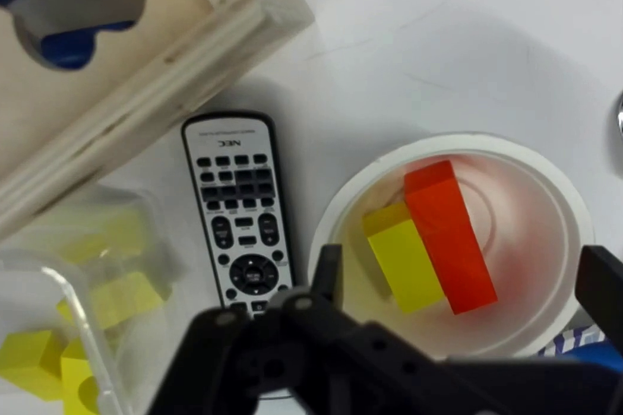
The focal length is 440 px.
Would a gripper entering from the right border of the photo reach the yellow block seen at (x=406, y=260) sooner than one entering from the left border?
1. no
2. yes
2.
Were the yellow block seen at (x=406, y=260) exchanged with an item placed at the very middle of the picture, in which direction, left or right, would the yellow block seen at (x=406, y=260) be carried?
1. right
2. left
2.
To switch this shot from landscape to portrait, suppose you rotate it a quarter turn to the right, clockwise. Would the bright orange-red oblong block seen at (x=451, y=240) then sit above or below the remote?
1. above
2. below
2.
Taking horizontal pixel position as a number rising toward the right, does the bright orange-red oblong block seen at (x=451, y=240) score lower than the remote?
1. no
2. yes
1.
